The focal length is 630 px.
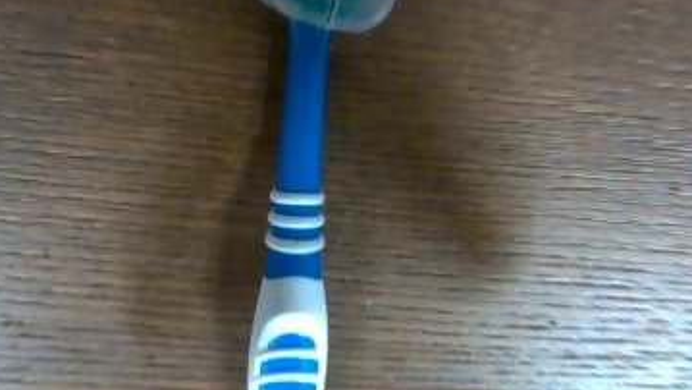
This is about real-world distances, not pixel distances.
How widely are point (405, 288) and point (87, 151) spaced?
0.058 m

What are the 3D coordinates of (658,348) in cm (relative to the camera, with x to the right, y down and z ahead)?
(6.0, 2.9, 11.9)

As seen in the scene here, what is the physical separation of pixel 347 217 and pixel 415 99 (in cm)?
2.2

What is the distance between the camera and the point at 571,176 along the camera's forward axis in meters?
0.106

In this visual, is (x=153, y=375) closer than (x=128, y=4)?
No

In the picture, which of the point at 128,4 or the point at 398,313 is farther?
the point at 398,313

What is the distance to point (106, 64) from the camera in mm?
95

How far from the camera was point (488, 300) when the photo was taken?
4.44 inches

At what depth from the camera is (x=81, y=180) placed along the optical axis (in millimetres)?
101

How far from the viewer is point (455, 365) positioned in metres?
0.117

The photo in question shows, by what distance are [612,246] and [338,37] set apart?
60mm

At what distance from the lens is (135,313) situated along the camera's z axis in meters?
0.109

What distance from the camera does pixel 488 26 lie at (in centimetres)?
9.7

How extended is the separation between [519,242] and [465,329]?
0.019 meters

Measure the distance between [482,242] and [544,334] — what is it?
0.077 feet

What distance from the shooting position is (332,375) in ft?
0.382

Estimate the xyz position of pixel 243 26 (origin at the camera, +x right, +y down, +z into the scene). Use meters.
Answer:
(-0.015, -0.025, 0.094)

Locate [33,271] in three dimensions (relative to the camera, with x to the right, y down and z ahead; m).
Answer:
(-0.054, 0.013, 0.105)

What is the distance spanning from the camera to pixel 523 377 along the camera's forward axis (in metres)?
0.119

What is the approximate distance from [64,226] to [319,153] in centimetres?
4.5
